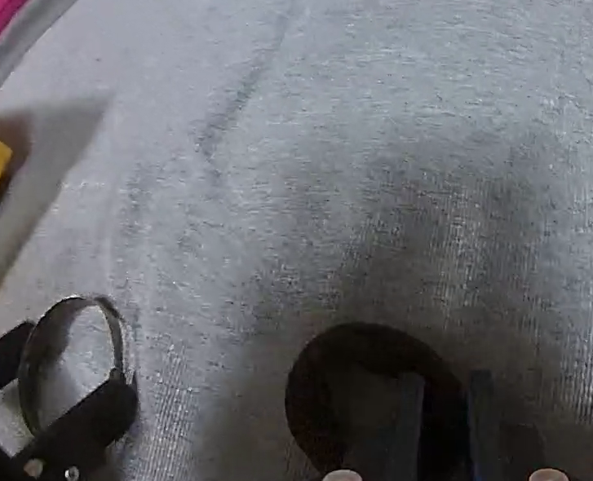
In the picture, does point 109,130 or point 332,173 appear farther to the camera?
point 109,130

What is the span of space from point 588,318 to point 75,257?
20.5 cm

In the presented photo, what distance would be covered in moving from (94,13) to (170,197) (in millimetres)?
281

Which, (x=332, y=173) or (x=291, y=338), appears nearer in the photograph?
(x=291, y=338)

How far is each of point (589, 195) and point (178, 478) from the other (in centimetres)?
15.2

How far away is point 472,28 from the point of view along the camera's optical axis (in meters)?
0.178

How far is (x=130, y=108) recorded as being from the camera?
0.835 feet

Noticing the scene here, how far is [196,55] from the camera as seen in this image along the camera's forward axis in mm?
248

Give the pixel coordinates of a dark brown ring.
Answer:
[316,382]

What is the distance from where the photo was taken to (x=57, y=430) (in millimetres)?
136

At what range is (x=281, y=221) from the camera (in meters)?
0.168

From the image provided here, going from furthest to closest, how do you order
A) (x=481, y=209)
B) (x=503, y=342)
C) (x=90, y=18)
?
(x=90, y=18) > (x=481, y=209) > (x=503, y=342)

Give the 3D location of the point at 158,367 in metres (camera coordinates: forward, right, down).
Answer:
(0.162, -0.048, 0.041)

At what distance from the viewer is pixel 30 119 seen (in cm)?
32.4

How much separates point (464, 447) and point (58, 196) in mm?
235

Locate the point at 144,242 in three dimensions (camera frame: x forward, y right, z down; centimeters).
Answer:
(19.3, -6.1, 0.1)

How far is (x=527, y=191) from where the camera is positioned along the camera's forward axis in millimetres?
137

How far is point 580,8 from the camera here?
0.164 m
